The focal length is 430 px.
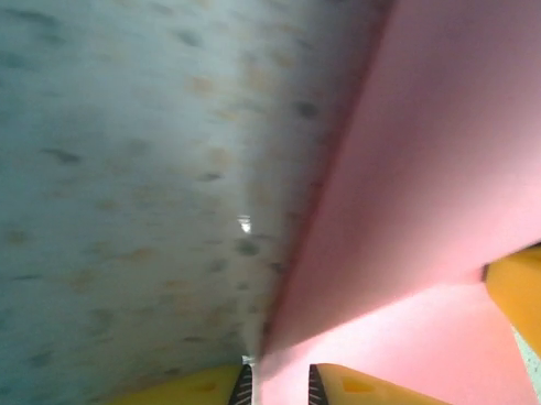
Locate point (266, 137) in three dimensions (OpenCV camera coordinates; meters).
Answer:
(-0.001, -0.011, 0.072)

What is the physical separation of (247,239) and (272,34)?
34 mm

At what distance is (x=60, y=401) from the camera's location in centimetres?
6.9

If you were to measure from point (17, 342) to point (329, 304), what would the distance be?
6.2 centimetres

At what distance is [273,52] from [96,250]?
0.040m

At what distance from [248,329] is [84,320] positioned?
33 mm

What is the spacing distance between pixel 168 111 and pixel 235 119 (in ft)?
0.036

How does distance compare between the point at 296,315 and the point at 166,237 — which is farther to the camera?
the point at 296,315

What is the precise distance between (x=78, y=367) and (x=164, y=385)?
1.5cm

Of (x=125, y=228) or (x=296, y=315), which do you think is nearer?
(x=125, y=228)

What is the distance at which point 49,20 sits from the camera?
0.165 feet

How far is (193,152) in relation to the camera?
6.6 cm

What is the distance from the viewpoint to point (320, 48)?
0.071m

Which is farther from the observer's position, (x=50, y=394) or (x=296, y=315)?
(x=296, y=315)

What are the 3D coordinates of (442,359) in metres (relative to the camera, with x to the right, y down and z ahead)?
(0.057, 0.052, 0.139)

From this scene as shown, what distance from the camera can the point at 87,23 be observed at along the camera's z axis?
0.172 ft

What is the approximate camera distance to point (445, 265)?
0.384 ft

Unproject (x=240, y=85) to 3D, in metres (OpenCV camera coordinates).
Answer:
(-0.005, -0.018, 0.066)

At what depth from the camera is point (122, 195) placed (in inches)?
2.45

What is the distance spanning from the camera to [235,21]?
6.2cm

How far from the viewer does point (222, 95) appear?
0.213ft
